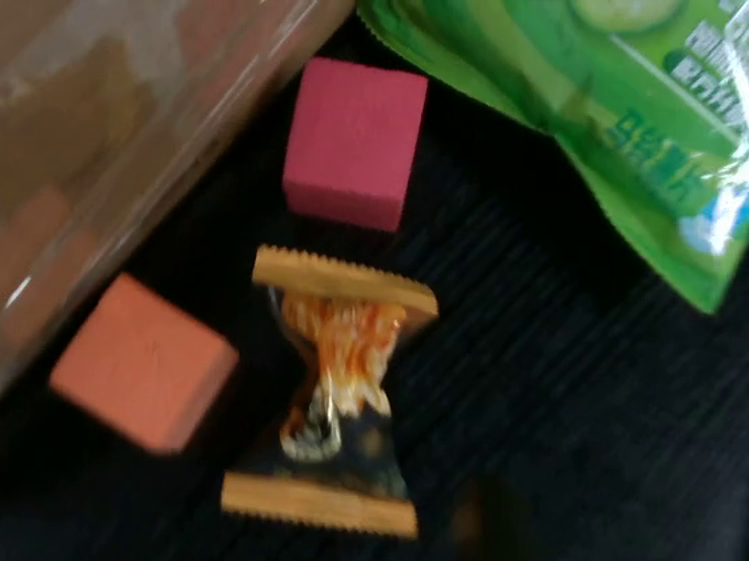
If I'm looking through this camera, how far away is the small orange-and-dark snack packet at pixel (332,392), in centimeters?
roughly 21.7 cm

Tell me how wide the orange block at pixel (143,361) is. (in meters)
roughly 0.043 m

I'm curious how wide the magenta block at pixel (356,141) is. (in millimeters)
roughly 36 mm

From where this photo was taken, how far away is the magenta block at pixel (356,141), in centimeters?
roughly 23.3 cm

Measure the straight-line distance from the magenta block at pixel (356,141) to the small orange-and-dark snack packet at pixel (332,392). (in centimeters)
roughly 7.3 cm

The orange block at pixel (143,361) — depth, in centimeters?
roughly 22.0 cm

